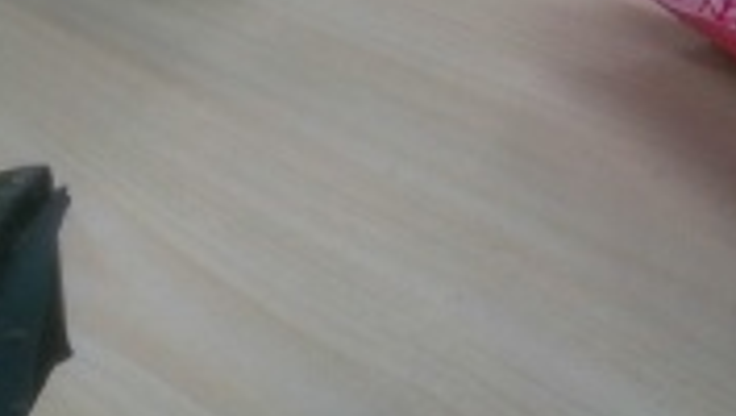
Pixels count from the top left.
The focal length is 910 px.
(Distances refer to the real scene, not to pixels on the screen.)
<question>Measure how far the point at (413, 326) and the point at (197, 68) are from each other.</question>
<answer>~3.2 in</answer>
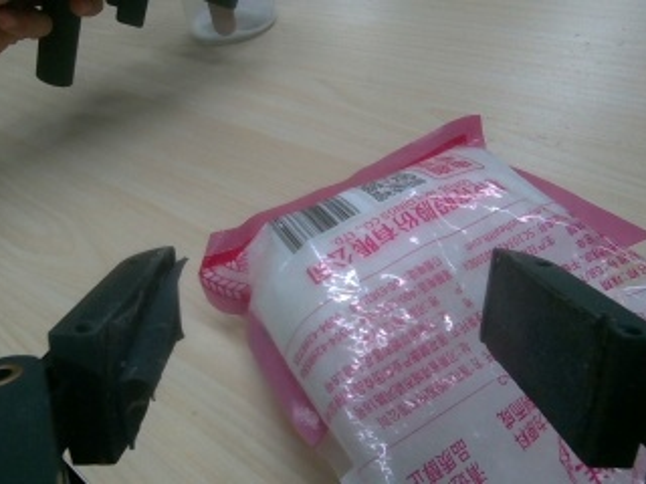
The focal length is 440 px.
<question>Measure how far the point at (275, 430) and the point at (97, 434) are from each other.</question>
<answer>~3.8 in</answer>
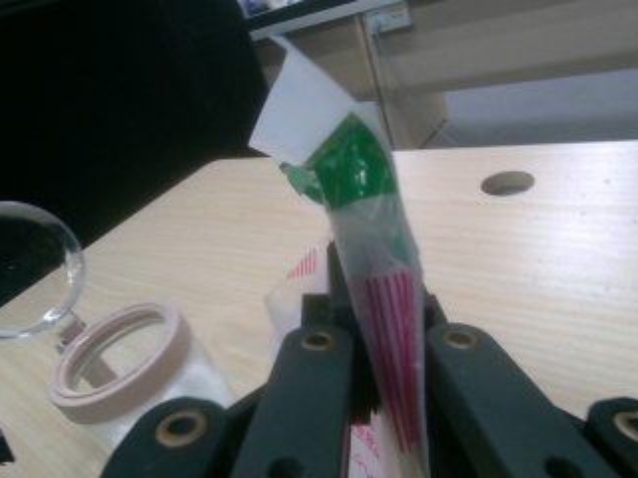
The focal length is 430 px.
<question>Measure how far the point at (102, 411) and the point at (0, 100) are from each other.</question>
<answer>~34.9 in</answer>
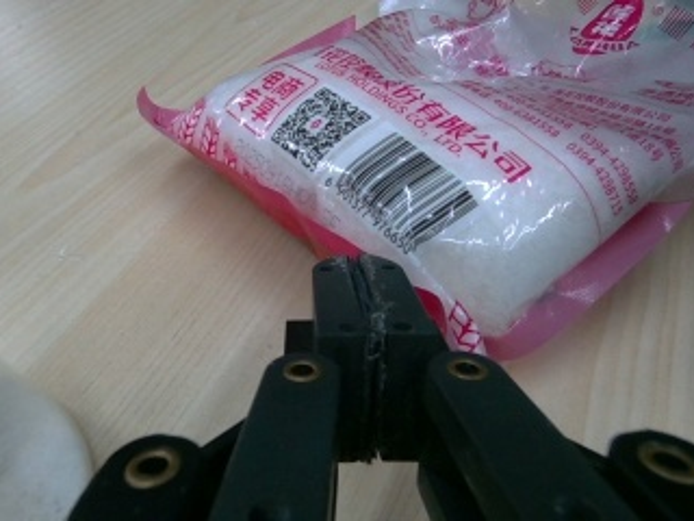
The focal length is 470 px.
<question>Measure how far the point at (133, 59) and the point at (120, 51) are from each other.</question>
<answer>~0.5 in</answer>
